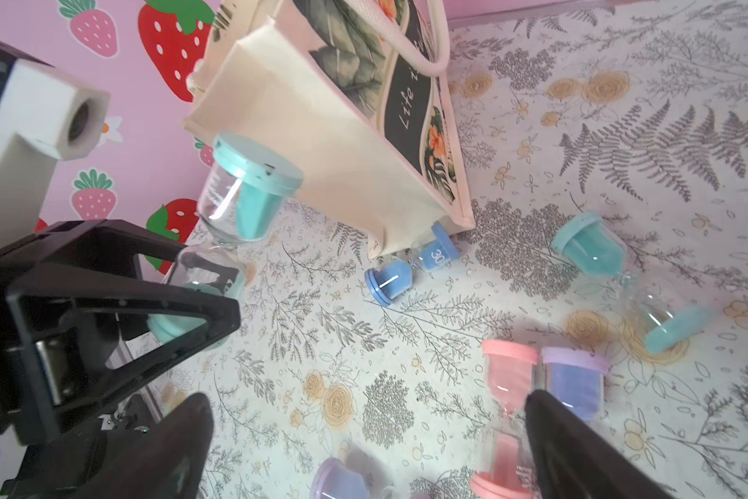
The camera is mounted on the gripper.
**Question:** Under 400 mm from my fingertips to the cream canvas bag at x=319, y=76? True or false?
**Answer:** True

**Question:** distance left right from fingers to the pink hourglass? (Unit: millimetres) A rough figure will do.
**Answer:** right 95

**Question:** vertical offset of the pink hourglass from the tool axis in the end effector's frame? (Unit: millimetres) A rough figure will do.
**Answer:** down 159

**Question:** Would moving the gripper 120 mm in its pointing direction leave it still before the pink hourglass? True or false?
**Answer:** False

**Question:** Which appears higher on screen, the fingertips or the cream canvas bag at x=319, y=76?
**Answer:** The cream canvas bag at x=319, y=76

